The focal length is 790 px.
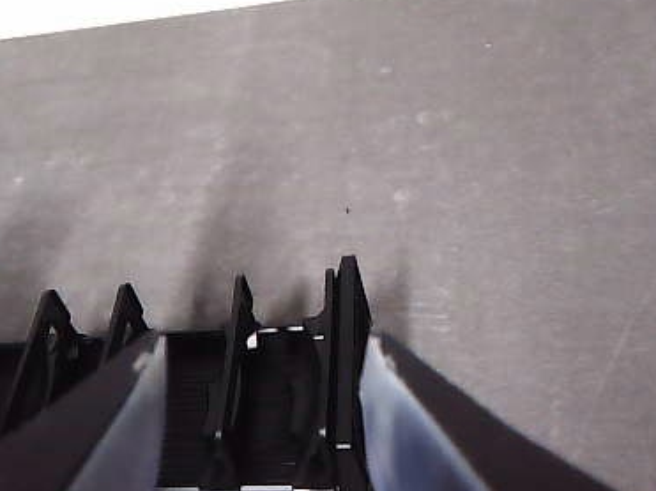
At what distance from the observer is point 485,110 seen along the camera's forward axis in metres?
0.624

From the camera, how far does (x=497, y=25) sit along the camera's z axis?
68.9 centimetres

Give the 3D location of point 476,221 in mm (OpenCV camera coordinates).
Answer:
(101, -17, 556)

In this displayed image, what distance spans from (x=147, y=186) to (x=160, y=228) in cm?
5.2

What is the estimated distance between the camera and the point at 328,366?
408 mm

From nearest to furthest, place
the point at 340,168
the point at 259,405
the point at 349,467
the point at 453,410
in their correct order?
the point at 453,410 → the point at 349,467 → the point at 259,405 → the point at 340,168

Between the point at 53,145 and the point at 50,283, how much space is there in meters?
0.162

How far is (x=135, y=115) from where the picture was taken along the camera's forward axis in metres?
0.697

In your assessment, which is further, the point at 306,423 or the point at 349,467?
the point at 306,423

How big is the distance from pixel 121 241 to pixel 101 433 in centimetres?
52.7

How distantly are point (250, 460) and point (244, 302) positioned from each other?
8.8cm

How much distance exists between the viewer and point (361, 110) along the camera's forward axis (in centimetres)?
64.9

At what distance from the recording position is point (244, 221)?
594 mm

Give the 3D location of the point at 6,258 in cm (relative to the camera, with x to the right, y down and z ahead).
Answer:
(-25.2, 1.1, 61.1)

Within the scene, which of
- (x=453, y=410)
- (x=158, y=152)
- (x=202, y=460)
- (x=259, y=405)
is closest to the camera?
(x=453, y=410)

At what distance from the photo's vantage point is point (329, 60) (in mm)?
699

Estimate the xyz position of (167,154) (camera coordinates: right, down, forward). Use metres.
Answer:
(-0.135, -0.076, 0.656)

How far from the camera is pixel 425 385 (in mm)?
109

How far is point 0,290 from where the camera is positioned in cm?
58.9

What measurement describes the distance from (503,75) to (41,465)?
60.8 cm

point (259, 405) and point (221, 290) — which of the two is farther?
point (221, 290)

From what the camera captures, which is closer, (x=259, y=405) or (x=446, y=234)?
(x=259, y=405)

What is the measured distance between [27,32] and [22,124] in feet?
0.536
